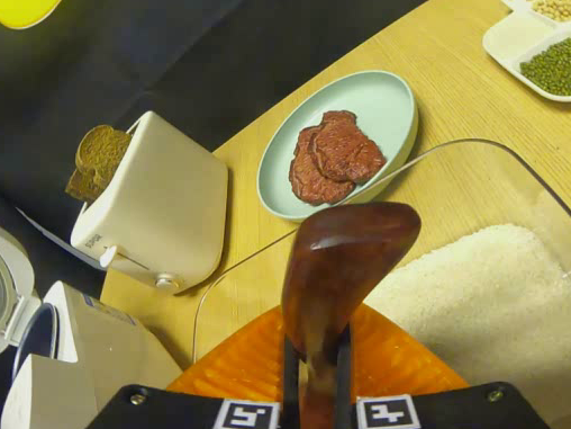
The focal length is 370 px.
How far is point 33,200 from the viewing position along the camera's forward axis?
849 millimetres

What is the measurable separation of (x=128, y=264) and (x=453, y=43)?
1.614 feet

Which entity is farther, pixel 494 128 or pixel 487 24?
pixel 487 24

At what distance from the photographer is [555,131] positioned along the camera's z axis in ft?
0.719

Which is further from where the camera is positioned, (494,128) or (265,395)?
(494,128)

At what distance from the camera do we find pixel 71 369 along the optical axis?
196mm

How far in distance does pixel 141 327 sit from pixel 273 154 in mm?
291

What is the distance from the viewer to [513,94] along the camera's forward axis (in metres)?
0.266

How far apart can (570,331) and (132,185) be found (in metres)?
0.391

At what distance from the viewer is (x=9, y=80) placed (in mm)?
569

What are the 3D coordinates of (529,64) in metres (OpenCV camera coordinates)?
(0.228, -0.147, 0.249)

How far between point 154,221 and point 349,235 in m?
0.321

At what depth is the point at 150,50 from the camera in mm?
552

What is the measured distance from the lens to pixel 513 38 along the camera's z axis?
275mm

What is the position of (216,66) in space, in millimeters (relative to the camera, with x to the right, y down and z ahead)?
(-128, -292, 584)

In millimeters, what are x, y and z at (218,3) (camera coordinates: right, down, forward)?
(-118, -381, 486)

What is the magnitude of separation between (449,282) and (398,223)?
0.162 meters

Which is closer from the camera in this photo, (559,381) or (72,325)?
(559,381)

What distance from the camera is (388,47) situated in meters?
0.458

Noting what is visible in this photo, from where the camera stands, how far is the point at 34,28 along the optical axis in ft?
1.599

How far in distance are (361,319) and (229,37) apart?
1.871ft

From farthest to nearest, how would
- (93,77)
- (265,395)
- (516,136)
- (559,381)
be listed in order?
1. (93,77)
2. (516,136)
3. (559,381)
4. (265,395)

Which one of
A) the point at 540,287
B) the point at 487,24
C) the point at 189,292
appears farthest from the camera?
the point at 189,292
